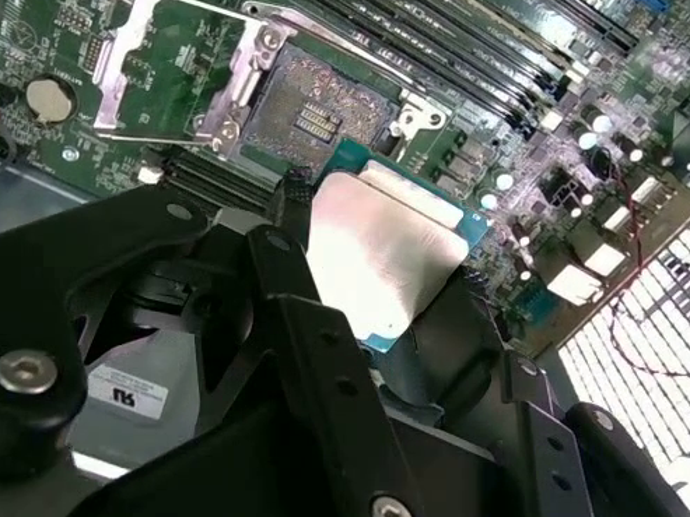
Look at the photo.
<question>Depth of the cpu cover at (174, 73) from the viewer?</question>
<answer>It's roughly 25.3 centimeters from the lens.</answer>
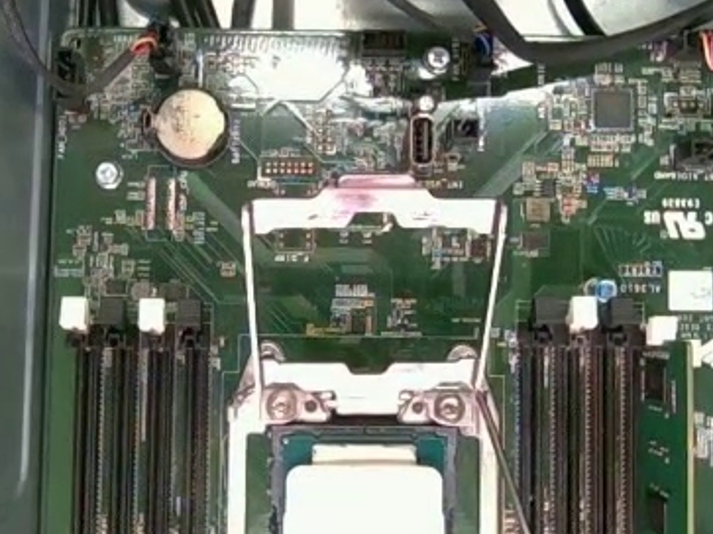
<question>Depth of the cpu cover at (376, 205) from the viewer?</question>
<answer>It's roughly 17.3 centimeters from the lens.</answer>
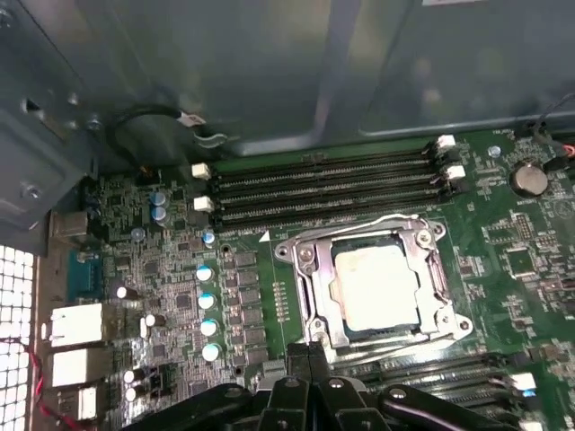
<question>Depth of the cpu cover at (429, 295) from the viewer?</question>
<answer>It's roughly 19.5 centimeters from the lens.</answer>
